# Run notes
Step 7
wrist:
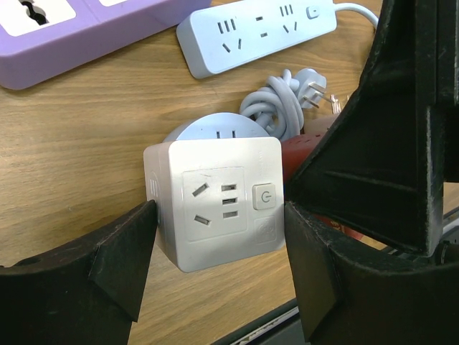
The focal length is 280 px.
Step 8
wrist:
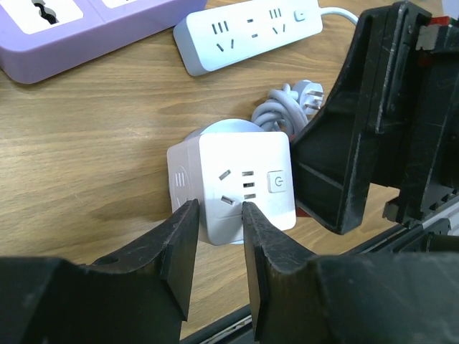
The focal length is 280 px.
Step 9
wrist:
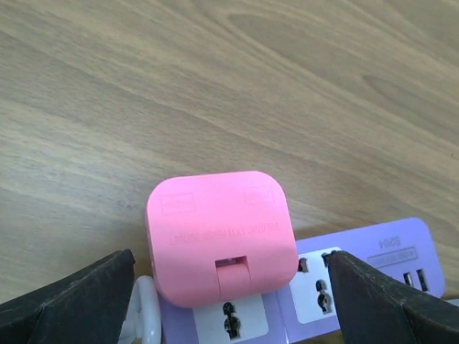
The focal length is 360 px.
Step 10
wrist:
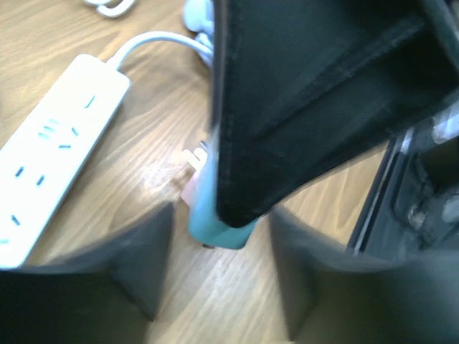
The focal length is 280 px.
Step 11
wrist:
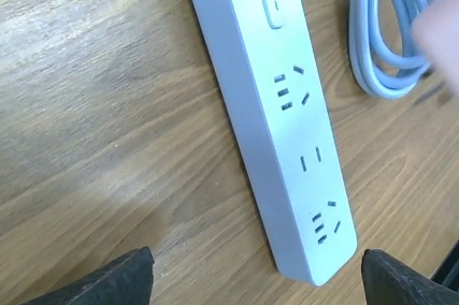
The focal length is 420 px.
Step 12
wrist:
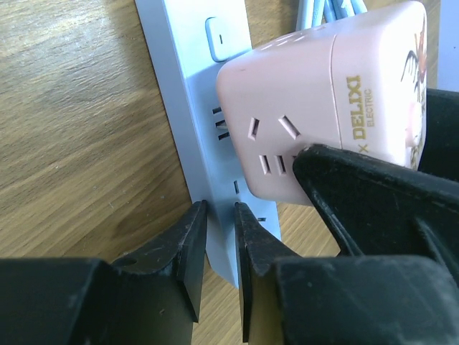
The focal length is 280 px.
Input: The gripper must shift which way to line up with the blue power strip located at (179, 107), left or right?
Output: Left
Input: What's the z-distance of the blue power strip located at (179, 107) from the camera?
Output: Approx. 5.0 inches
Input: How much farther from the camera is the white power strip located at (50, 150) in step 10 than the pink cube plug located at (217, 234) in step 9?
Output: 1.3 inches
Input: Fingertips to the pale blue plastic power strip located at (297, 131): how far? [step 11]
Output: Approx. 2.9 inches
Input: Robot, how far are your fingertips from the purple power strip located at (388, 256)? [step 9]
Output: Approx. 3.8 inches
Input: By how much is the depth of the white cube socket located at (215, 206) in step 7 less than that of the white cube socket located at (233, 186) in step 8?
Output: 0.9 inches
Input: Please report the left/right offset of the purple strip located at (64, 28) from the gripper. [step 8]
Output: Left by 3.4 inches
